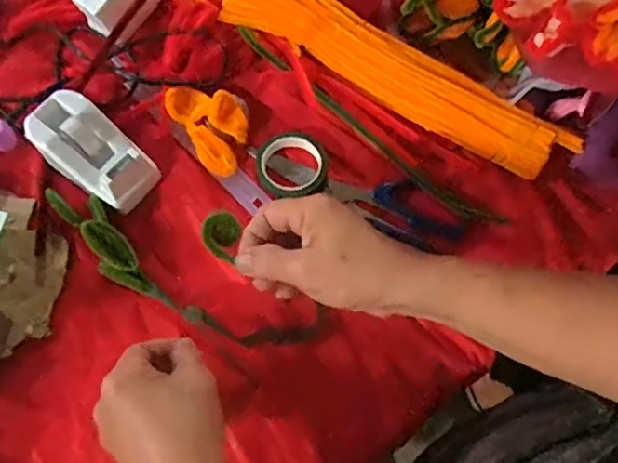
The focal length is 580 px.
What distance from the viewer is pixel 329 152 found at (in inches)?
19.21

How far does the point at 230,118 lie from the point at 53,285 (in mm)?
190

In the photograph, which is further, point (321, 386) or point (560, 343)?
point (321, 386)

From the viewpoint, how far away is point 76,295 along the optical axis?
0.45 meters

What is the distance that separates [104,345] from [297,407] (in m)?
0.15

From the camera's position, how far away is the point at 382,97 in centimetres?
48.2

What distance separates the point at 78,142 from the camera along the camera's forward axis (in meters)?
0.45

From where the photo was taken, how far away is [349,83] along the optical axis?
48.9cm

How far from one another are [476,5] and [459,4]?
1.7 cm

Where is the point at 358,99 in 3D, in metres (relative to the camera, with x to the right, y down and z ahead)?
(0.041, -0.110, 0.487)

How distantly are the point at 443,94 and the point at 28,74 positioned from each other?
1.165ft

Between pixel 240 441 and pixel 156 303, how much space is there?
11.9 centimetres

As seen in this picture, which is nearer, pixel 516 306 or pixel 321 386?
pixel 516 306

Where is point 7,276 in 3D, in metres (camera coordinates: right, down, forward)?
(-0.227, 0.034, 0.439)

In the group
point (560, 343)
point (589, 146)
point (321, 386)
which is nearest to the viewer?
point (560, 343)

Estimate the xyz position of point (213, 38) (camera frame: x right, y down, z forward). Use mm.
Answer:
(-82, -166, 502)

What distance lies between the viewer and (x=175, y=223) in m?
0.47

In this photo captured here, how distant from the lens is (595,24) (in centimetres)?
40.8

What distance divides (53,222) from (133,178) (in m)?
0.07

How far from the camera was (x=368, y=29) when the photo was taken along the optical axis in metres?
0.47

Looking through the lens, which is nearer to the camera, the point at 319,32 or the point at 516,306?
the point at 516,306

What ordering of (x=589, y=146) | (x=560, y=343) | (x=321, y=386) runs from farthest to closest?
1. (x=589, y=146)
2. (x=321, y=386)
3. (x=560, y=343)

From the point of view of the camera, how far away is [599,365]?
1.067 feet
